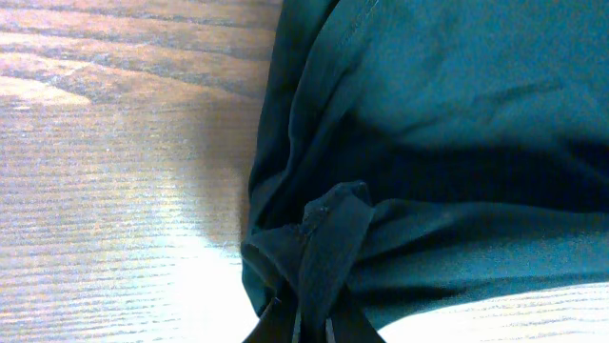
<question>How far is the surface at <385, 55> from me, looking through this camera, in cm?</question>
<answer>Around 16.5 centimetres</answer>
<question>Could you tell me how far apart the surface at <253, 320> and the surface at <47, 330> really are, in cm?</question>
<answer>Around 9.9 centimetres</answer>
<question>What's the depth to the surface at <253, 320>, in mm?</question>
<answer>Around 161 millimetres</answer>
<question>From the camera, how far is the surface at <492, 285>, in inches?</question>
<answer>Around 6.9 inches</answer>
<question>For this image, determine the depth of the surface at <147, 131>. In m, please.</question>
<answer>Around 0.155 metres</answer>
